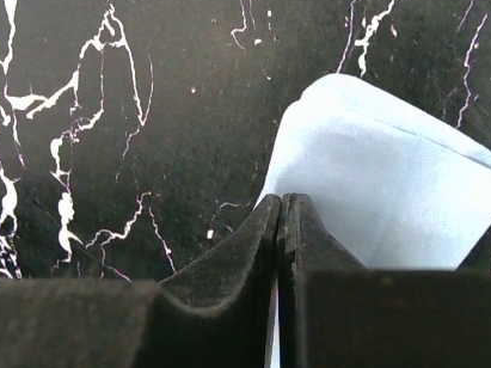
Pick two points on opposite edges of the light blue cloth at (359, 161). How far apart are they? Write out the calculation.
Real span ≈ 6.7 cm
Edge pixels: (286, 112), (476, 241)
Span in the image = √((476 − 286)² + (241 − 112)²) = 230 px
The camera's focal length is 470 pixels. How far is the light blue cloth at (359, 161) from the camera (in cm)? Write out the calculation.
Distance from the camera = focal length × real span ÷ span in the image = 470 × 6.7 ÷ 230 = 13.7 cm
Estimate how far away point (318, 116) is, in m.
0.141
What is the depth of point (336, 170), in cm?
14.4
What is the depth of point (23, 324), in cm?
3.1
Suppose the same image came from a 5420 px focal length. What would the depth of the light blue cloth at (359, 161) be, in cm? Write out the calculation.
Distance from the camera = focal length × real span ÷ span in the image = 5420 × 6.7 ÷ 230 = 157.9 cm
